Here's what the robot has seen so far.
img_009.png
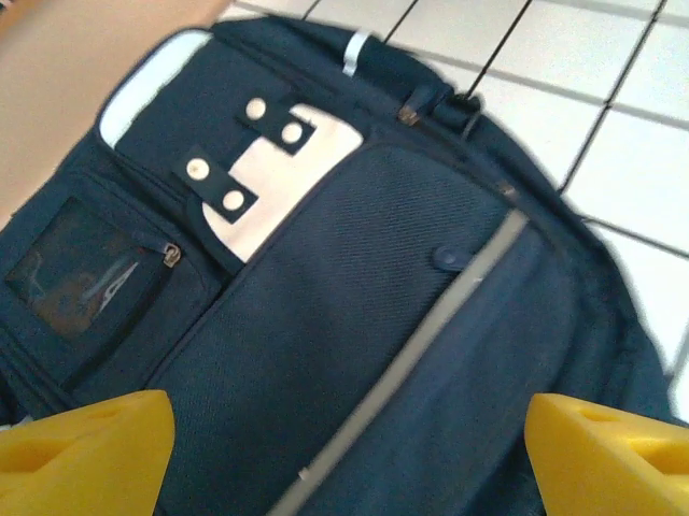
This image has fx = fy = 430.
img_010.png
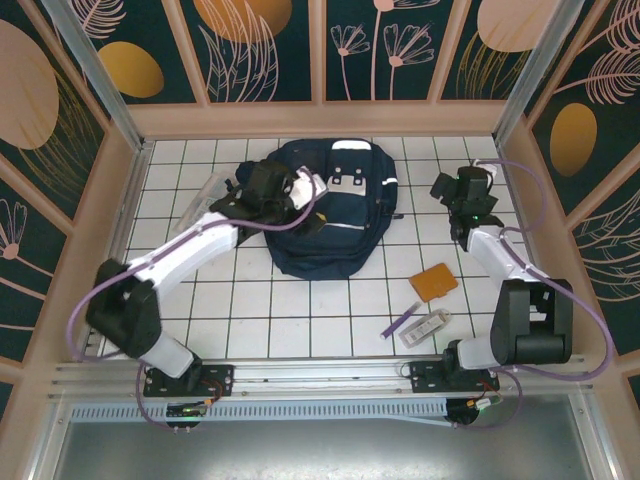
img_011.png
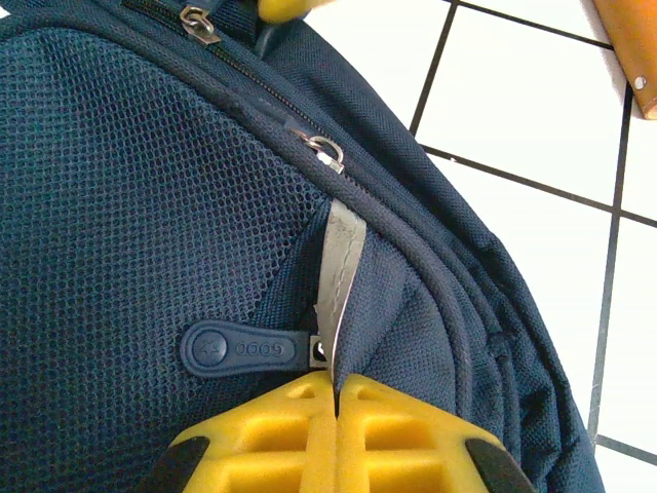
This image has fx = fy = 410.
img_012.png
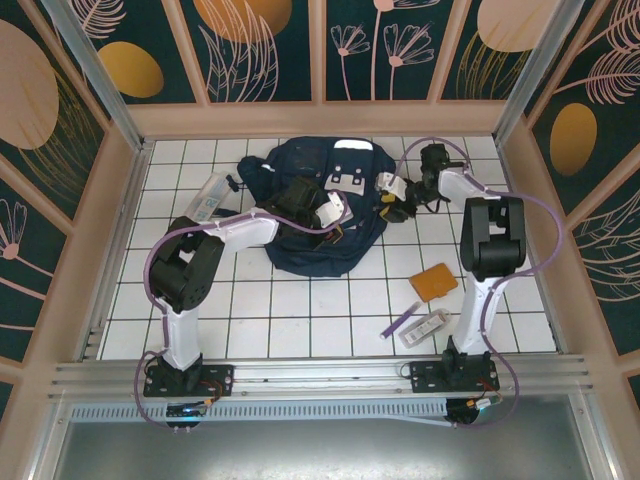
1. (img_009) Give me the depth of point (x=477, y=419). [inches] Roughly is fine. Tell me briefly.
That's 8 inches.
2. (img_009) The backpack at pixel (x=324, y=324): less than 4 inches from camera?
no
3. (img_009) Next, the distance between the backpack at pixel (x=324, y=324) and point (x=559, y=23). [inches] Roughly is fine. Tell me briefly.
They're about 13 inches apart.
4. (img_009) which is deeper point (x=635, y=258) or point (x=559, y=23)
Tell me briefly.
Point (x=559, y=23) is further away.
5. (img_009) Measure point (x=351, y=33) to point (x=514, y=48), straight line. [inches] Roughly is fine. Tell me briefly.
Best guess: 6 inches.
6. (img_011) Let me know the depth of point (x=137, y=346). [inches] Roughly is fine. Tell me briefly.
4 inches, roughly.
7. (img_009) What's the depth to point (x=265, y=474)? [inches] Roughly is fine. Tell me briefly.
I'd estimate 8 inches.
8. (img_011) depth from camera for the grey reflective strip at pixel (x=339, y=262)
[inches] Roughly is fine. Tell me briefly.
Roughly 4 inches from the viewpoint.
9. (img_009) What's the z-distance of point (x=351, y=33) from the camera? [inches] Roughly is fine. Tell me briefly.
About 13 inches from the camera.
